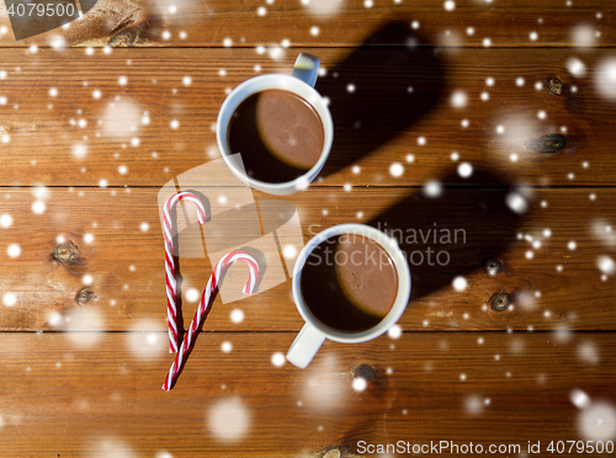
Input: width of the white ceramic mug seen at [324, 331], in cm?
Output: 8.3 cm.
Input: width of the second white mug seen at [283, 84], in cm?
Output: 8.5 cm.
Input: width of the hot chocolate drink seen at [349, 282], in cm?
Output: 7.3 cm.
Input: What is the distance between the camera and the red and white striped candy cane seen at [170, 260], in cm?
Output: 39.2 cm.
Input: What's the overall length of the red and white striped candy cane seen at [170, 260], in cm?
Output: 13.0 cm.
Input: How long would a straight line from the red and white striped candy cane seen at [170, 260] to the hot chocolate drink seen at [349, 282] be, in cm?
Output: 14.7 cm.
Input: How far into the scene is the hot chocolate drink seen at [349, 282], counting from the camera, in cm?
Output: 35.8 cm.
